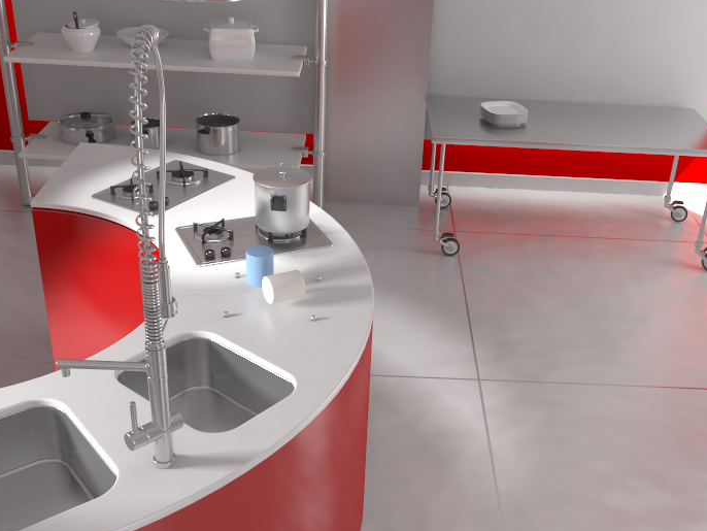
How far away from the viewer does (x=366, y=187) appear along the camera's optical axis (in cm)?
548

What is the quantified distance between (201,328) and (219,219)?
0.72 meters

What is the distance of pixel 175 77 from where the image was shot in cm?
529

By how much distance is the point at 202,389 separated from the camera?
8.47ft

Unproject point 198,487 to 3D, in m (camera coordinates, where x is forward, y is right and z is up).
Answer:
(1.95, -0.33, -0.47)

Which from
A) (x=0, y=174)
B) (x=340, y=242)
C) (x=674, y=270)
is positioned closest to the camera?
(x=340, y=242)

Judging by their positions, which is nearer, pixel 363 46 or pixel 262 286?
pixel 262 286

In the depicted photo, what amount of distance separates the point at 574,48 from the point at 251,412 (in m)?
3.46

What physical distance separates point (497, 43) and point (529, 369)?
2.06m

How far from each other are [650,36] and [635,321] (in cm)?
173

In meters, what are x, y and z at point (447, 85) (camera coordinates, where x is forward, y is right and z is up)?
(5.26, 0.54, 1.03)

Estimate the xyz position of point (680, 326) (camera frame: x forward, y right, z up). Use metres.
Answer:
(4.36, 1.58, -0.29)

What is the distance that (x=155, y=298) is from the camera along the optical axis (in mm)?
1818

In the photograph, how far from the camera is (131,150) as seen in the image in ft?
12.2

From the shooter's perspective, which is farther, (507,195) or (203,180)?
(507,195)

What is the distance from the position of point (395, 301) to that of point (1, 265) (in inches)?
78.3

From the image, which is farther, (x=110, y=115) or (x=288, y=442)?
(x=110, y=115)

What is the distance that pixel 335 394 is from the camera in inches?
90.3

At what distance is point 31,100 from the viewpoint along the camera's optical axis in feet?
17.6

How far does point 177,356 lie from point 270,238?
2.07 feet

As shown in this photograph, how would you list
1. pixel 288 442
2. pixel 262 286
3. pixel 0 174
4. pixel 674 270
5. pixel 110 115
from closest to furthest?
pixel 288 442, pixel 262 286, pixel 674 270, pixel 110 115, pixel 0 174

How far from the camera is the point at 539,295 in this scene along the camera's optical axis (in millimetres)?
4590

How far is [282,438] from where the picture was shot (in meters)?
2.11
